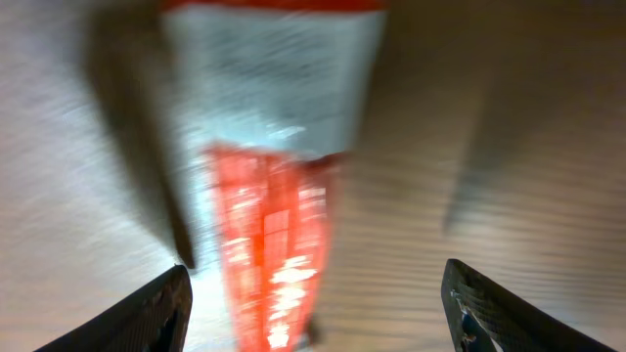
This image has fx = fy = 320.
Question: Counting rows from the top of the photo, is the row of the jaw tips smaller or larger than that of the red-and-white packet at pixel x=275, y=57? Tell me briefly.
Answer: The row number is larger for the jaw tips.

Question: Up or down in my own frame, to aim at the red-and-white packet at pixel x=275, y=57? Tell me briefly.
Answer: Move the hand up.

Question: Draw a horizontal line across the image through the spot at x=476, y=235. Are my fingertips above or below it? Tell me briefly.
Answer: The fingertips appear below the spot at x=476, y=235 in the image.

